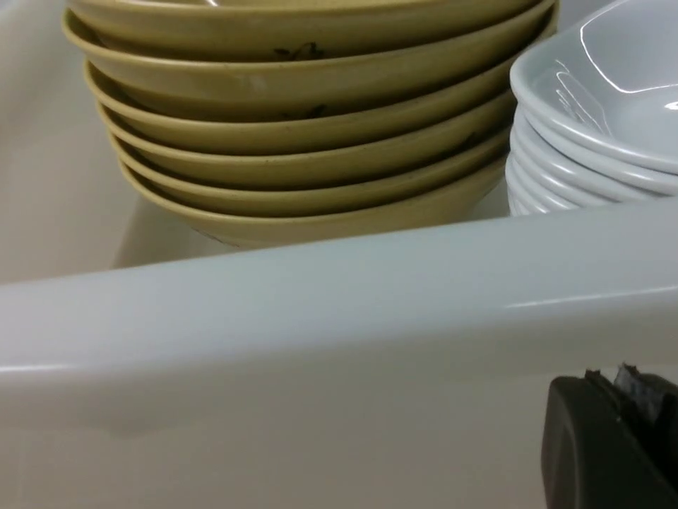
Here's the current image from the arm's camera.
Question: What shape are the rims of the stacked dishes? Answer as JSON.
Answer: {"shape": "round"}

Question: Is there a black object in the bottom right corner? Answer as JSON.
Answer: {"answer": "yes"}

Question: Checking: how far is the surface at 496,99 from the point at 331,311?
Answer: 152mm

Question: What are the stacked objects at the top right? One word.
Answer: Bowls

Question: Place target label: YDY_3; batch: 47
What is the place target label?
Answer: The label is YDY_3

